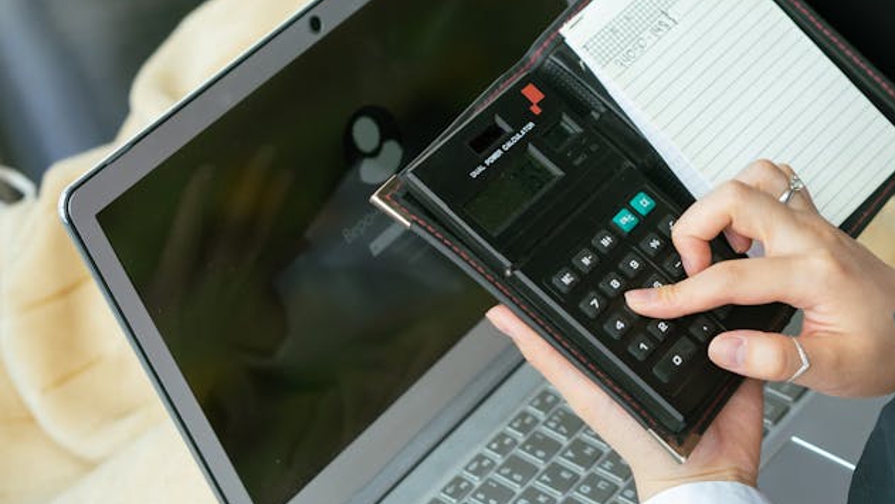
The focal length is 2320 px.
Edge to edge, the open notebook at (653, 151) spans 18.7 cm.
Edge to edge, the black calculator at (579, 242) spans 9.0 cm.
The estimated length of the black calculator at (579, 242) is 16.4 cm.
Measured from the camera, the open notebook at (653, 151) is 103.0 cm away.
